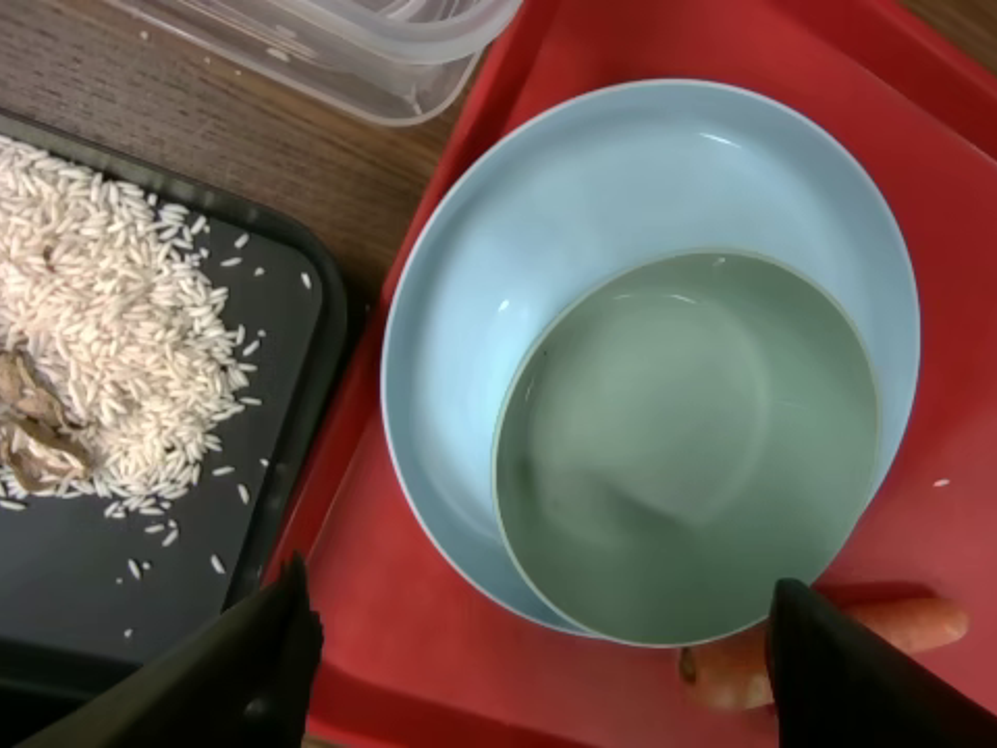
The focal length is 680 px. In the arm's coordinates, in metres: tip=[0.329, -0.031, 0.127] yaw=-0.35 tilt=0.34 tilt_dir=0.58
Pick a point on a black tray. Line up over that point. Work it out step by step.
Black tray: pixel (9, 611)
Where the gripper would land: (459, 404)
Error right in the image: about -0.142 m
Error up in the image: about -0.063 m
Image right, in the arm's axes = (cos(yaw), sin(yaw)) = (cos(-0.35), sin(-0.35)) = (0.939, -0.343)
Image up, in the arm's axes = (-sin(yaw), cos(yaw)) = (0.343, 0.939)
Move = error right * image right + error up * image up = -0.142 * (0.939, -0.343) + (-0.063) * (0.343, 0.939) = (-0.155, -0.010) m
Goal = tip + move = (0.329, -0.031) + (-0.155, -0.010) = (0.174, -0.041) m
Length of the move = sqrt((-0.155)^2 + (-0.010)^2) = 0.155 m
Lined up before the move (within 0.02 m)? 0.155 >= 0.02, so no
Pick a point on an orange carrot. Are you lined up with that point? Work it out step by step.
Orange carrot: pixel (919, 624)
Where the gripper would land: (459, 404)
Error right in the image: about 0.179 m
Error up in the image: about -0.093 m
Image right, in the arm's axes = (cos(yaw), sin(yaw)) = (cos(-0.35), sin(-0.35)) = (0.939, -0.343)
Image up, in the arm's axes = (-sin(yaw), cos(yaw)) = (0.343, 0.939)
Move = error right * image right + error up * image up = 0.179 * (0.939, -0.343) + (-0.093) * (0.343, 0.939) = (0.136, -0.149) m
Goal = tip + move = (0.329, -0.031) + (0.136, -0.149) = (0.465, -0.180) m
Length of the move = sqrt(0.136^2 + (-0.149)^2) = 0.202 m
Lined up (within 0.02 m)? 0.202 >= 0.02, so no
